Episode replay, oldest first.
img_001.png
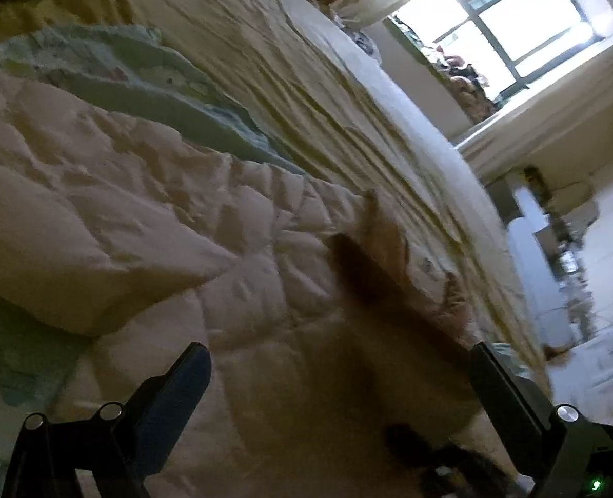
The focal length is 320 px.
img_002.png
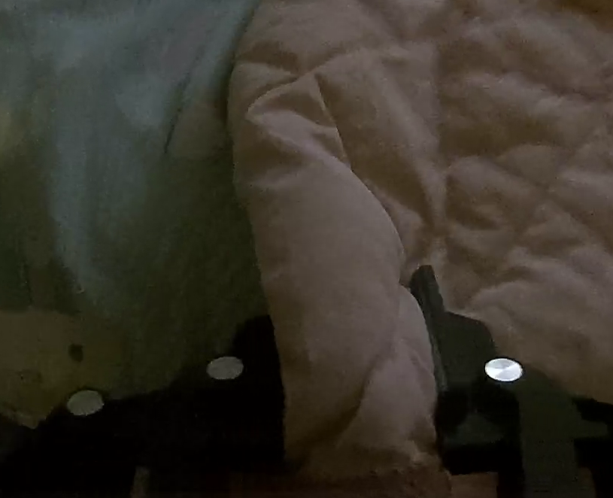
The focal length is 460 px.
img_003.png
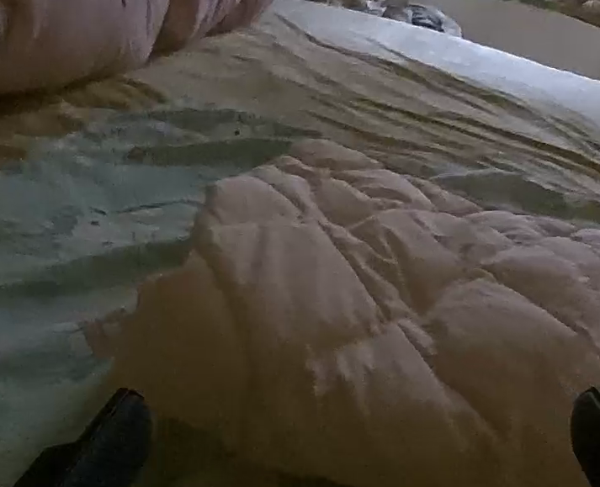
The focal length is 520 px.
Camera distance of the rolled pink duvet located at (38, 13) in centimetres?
60.3

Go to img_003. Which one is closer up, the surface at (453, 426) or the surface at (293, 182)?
surface at (453, 426)

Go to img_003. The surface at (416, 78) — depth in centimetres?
101.8

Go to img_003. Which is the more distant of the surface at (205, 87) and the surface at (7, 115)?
surface at (205, 87)

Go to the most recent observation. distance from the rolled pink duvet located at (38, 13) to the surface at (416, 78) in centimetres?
73.5

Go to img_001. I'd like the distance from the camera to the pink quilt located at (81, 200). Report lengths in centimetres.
14.4

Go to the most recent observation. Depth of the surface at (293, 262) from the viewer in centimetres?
23.3

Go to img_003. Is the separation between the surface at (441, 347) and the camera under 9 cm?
No.

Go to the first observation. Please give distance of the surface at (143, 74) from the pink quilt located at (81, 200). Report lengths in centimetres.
21.6

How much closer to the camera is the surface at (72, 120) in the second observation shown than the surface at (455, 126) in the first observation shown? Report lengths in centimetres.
221.1

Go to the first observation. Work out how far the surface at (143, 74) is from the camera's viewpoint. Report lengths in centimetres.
27.4

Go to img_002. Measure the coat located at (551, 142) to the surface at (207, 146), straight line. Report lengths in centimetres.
13.3

